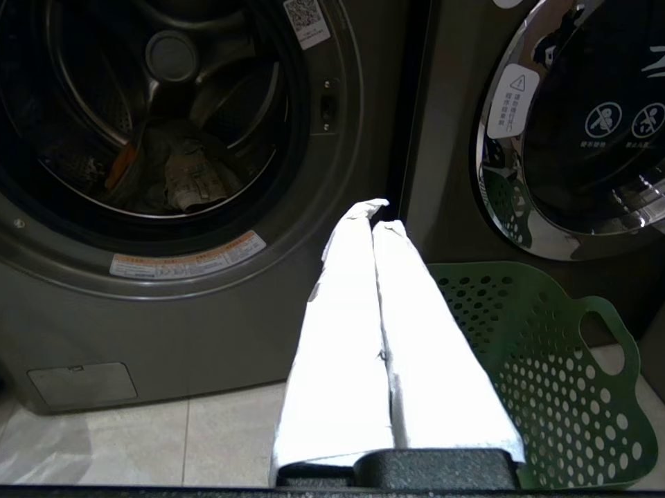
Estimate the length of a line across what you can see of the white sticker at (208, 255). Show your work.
True span ~ 24.4 cm
Edges: (110, 273), (265, 246)
Span in the image = sqrt((265 - 110)**2 + (273 - 246)**2) = 157 px
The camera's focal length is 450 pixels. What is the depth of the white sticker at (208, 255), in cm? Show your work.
Depth = focal length * true span / span in the image = 450 * 24.4 / 157 = 69.9 cm
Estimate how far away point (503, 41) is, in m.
0.551
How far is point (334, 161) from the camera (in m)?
0.669
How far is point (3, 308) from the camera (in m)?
0.675
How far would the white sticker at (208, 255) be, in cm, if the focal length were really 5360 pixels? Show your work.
Depth = focal length * true span / span in the image = 5360 * 24.4 / 157 = 833.0 cm
